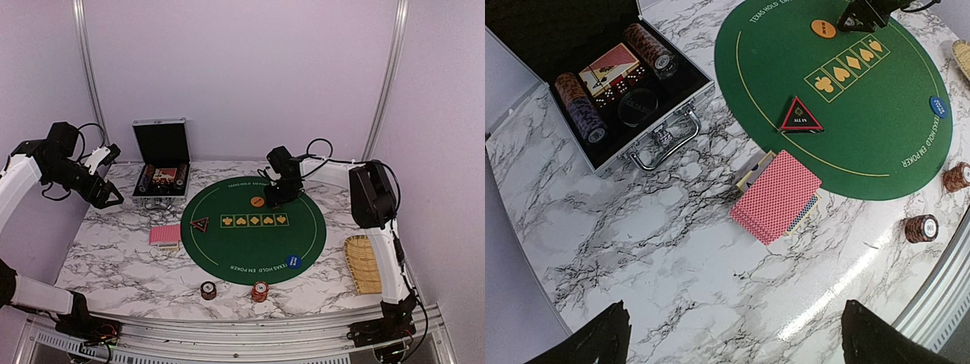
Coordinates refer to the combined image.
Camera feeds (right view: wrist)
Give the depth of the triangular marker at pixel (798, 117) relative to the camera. Roughly 34.5 cm.
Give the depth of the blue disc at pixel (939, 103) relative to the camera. Roughly 37.3 cm.
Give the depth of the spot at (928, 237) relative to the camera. Roughly 28.5 cm.
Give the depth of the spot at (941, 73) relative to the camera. Roughly 40.1 cm.
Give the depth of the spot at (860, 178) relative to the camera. Roughly 33.8 cm.
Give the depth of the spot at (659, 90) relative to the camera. Roughly 34.7 cm.
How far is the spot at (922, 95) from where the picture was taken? Roughly 37.9 cm.
